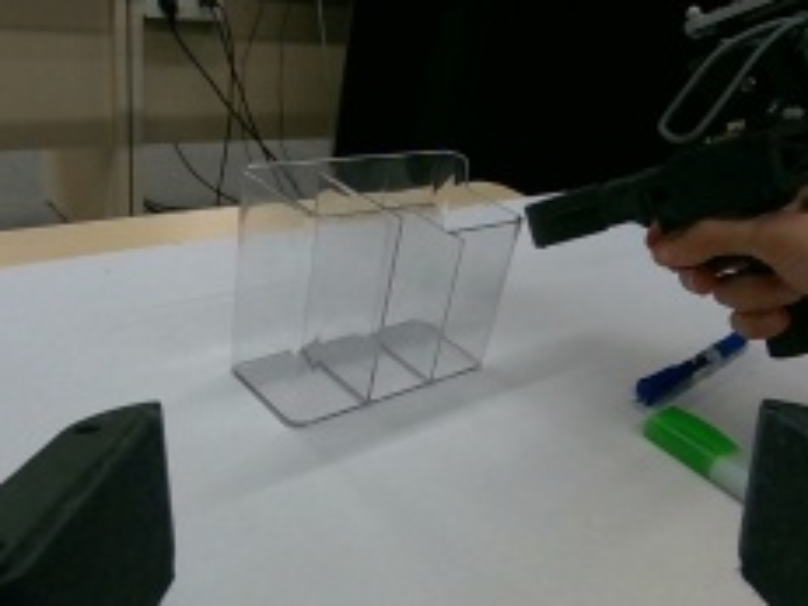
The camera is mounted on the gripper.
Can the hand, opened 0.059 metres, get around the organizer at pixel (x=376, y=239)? no
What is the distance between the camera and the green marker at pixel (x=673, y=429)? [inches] approximately 14.6 inches
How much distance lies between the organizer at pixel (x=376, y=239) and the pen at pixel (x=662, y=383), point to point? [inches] approximately 7.6 inches
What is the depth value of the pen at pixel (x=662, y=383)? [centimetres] approximately 41.4 centimetres
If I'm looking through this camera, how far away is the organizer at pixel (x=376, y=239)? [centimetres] approximately 31.0 centimetres
